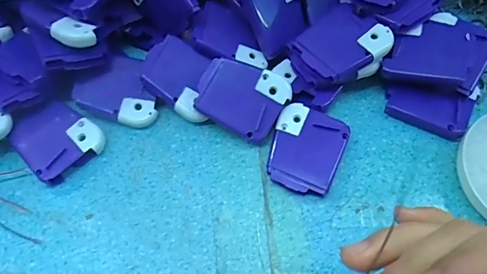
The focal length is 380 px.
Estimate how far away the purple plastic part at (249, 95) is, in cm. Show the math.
Edges: (203, 73), (277, 116)
Actual size ~ 6.2 cm
Size in the image = sqrt((277 - 203)**2 + (116 - 73)**2) = 86 px
Depth = focal length * actual size / size in the image = 380 * 6.2 / 86 = 27.4 cm
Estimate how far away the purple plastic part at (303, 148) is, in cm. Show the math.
Edges: (320, 111), (290, 189)
Actual size ~ 5.9 cm
Size in the image = sqrt((320 - 290)**2 + (189 - 111)**2) = 84 px
Depth = focal length * actual size / size in the image = 380 * 5.9 / 84 = 26.7 cm
